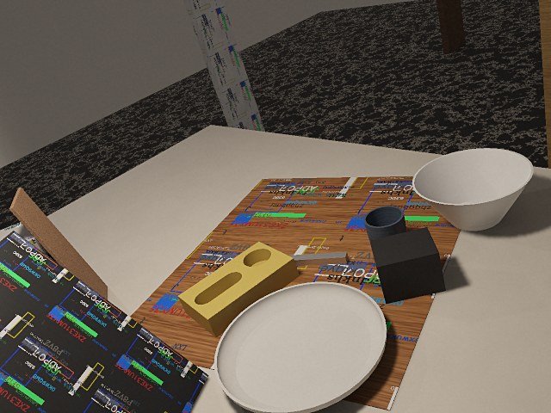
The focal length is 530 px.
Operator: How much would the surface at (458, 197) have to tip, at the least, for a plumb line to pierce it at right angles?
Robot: 57°.
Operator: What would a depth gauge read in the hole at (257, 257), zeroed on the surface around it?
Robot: 19 mm.
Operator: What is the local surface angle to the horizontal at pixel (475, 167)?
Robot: 58°.
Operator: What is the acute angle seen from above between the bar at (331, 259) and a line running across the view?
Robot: 18°.
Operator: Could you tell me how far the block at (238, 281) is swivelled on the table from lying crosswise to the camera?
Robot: 38°.
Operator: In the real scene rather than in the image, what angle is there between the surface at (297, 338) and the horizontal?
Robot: 0°.
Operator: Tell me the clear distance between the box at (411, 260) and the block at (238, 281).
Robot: 102 mm.
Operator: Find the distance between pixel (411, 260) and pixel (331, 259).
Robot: 137 mm.
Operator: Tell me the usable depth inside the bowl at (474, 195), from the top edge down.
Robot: 56 mm.
